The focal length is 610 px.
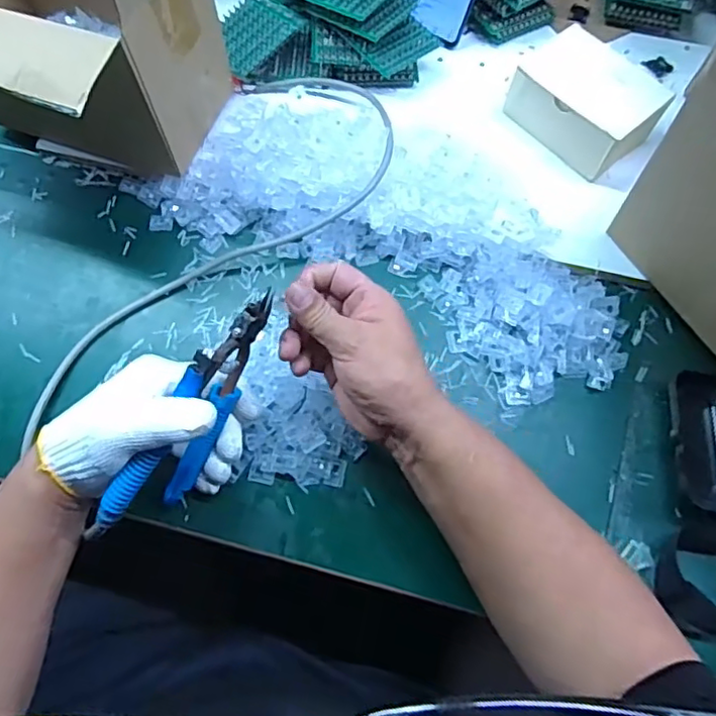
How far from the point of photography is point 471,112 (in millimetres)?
588

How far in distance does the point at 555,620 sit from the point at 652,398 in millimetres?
220

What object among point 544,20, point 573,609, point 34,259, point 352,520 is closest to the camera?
point 573,609

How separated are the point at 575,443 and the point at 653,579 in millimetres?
107

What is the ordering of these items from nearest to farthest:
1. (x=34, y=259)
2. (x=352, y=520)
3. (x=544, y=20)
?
(x=352, y=520) < (x=34, y=259) < (x=544, y=20)

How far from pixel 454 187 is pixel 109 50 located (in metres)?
0.30

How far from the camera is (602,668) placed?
0.39m

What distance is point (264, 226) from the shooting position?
55.6 centimetres

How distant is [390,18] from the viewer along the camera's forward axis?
1.869 feet

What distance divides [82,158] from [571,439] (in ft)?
1.72

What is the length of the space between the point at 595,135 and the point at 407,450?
1.117 ft

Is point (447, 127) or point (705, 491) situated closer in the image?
point (705, 491)

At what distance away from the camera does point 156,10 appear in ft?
1.41

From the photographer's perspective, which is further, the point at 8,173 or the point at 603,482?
the point at 8,173

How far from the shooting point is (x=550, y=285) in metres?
0.53

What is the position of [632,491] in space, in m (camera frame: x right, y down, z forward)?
(0.214, 0.101, 0.504)

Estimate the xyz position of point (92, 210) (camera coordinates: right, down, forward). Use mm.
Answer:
(-256, -143, 564)

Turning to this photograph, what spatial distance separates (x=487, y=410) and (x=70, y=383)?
35.0 centimetres

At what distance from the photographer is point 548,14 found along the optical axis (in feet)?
2.11

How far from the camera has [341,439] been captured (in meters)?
0.51

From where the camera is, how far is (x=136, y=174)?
57.3 cm

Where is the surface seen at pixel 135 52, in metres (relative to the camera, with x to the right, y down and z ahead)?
(-0.168, -0.231, 0.428)
